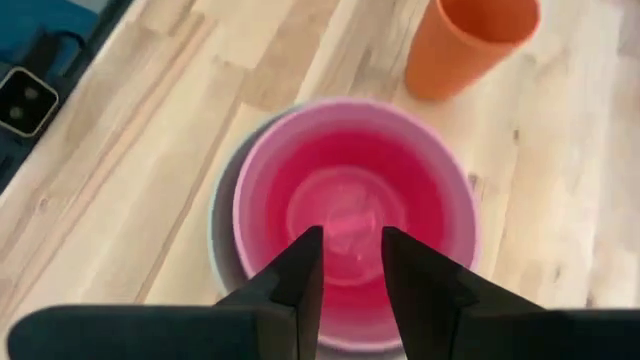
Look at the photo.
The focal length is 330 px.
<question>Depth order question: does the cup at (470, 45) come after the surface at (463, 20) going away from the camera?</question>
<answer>No</answer>
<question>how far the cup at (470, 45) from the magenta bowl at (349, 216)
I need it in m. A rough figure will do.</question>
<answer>0.15 meters</answer>
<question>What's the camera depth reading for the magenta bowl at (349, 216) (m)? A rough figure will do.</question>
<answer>0.26 meters</answer>
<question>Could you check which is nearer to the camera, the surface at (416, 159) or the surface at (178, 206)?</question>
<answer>The surface at (416, 159)</answer>
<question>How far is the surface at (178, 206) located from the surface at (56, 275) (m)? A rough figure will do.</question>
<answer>0.10 meters</answer>
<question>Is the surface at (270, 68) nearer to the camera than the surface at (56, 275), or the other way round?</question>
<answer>The surface at (56, 275)</answer>
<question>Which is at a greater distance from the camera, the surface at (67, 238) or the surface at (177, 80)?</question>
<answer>The surface at (177, 80)</answer>
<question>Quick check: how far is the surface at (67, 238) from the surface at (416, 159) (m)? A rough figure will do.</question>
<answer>0.28 meters</answer>
